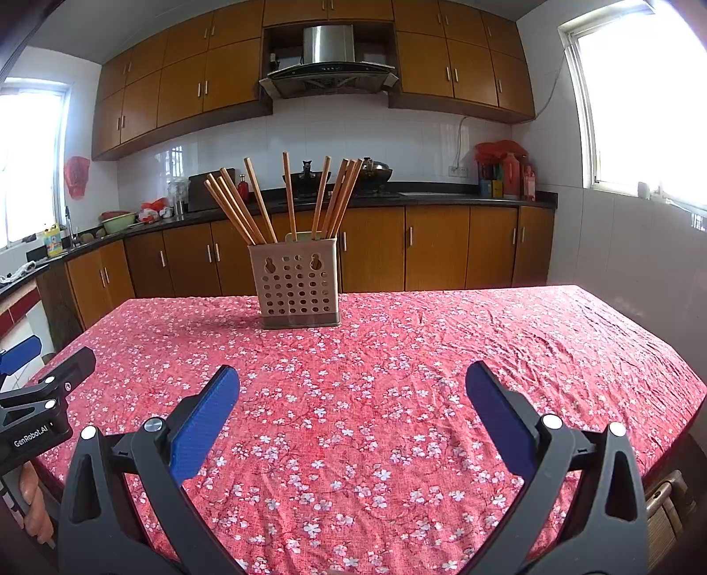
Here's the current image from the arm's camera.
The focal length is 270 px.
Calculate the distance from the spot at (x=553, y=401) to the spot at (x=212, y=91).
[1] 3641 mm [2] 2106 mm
[2] 2106 mm
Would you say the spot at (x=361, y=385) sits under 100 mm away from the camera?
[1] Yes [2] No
[2] No
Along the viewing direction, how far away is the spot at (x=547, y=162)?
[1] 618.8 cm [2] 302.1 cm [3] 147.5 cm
[3] 147.5 cm
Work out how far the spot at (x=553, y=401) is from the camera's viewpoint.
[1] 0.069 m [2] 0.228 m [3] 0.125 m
[2] 0.228 m
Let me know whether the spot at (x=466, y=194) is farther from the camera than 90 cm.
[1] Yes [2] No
[1] Yes
